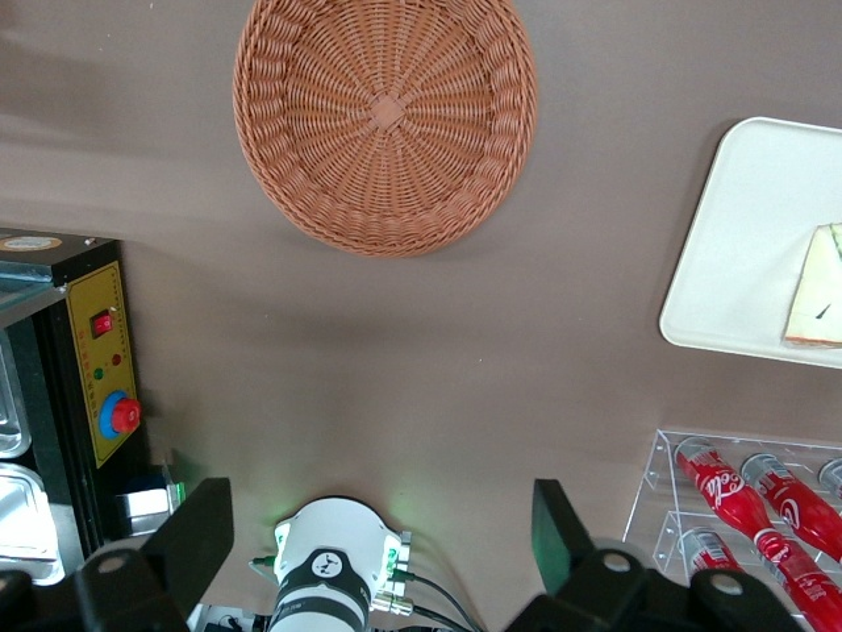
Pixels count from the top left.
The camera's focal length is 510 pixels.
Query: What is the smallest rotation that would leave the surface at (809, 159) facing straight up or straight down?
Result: 1 degree
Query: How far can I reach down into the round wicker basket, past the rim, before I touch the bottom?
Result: 4.6 cm
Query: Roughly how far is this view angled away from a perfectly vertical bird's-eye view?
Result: 22 degrees
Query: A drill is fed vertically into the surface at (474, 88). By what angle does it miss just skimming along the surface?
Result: 89 degrees
